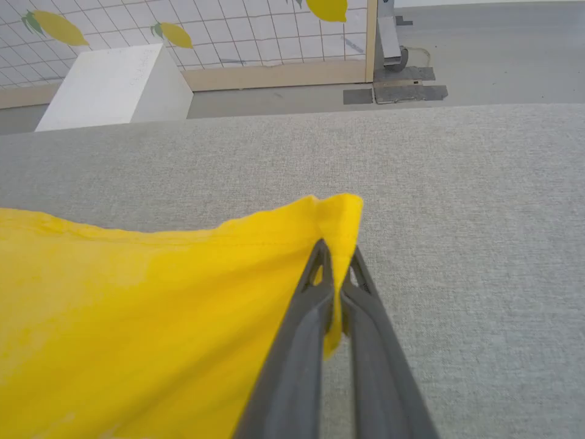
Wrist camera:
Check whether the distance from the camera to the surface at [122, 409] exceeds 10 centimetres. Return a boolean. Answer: True
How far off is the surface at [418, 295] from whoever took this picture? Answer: 16.0 centimetres
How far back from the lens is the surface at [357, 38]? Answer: 62.6 centimetres
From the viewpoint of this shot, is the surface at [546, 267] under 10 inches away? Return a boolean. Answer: True
